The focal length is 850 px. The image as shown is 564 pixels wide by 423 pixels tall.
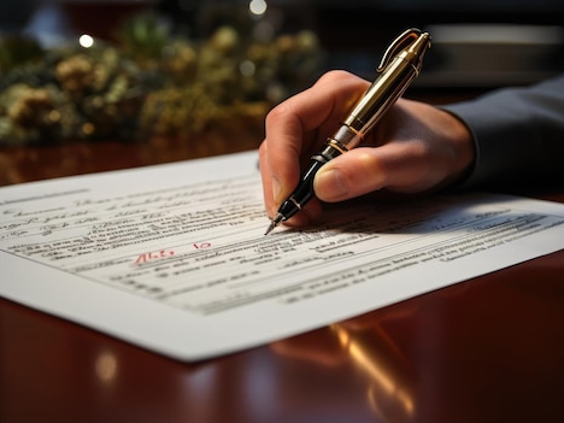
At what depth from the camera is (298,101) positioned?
25.2 inches

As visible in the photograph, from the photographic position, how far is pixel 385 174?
60 cm

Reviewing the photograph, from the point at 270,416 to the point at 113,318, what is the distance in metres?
0.12

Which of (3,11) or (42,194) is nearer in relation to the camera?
(42,194)

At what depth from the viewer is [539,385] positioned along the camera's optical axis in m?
0.36

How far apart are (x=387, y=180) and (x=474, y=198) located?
136mm

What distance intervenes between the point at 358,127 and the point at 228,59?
2.10ft

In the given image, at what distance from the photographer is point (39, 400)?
0.33m

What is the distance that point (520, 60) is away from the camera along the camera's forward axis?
1890mm

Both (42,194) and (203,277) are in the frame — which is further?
(42,194)

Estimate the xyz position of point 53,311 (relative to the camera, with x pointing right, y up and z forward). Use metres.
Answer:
(-0.11, -0.05, 0.42)

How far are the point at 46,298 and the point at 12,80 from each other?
642 mm

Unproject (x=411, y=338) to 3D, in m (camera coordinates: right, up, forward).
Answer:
(0.06, -0.06, 0.40)

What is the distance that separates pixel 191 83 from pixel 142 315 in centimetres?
79

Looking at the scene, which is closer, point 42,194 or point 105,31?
point 42,194

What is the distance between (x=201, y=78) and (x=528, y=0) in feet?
5.14

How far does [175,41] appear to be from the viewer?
127cm

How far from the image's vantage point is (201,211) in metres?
0.64

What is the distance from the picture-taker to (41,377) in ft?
1.16

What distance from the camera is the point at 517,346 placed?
0.40 metres

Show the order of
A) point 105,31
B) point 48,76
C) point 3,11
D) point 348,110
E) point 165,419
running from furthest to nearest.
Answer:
point 3,11 → point 105,31 → point 48,76 → point 348,110 → point 165,419

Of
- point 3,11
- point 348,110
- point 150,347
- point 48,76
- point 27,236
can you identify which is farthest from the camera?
point 3,11

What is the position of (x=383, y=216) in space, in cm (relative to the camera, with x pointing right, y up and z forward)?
(8, 0, 64)
